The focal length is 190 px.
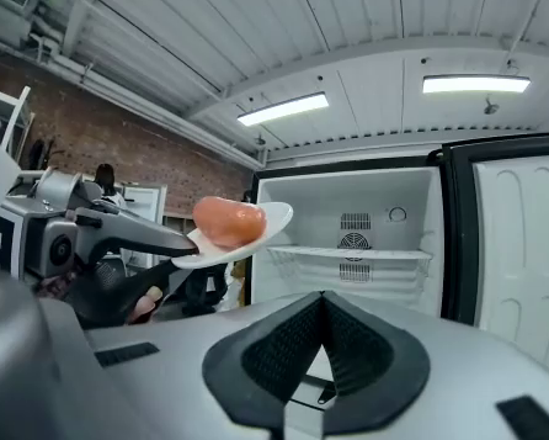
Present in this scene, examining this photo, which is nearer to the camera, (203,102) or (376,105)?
(376,105)

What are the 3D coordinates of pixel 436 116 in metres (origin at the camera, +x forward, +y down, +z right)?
(1.759, -1.489, 2.252)

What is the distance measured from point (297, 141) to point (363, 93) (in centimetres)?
168.3

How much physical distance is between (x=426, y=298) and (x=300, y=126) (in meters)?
3.04

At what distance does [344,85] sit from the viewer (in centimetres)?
172.9

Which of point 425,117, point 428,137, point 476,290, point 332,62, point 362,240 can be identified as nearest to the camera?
point 476,290

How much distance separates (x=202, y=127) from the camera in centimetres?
306.3

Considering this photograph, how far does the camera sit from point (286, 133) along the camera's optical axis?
3099mm

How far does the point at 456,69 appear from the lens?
0.94 m

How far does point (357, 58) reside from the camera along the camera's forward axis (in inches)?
45.84

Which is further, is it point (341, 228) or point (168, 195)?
point (168, 195)

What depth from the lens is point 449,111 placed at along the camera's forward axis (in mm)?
1563

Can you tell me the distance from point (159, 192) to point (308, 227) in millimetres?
1663

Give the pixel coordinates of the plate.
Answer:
(280, 217)

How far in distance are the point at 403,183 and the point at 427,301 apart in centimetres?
24.2

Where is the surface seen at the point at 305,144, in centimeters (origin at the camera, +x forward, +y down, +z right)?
(340.5, -146.3, 57.1)

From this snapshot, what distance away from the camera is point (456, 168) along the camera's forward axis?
0.553 ft

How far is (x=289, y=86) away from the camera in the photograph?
1923 millimetres
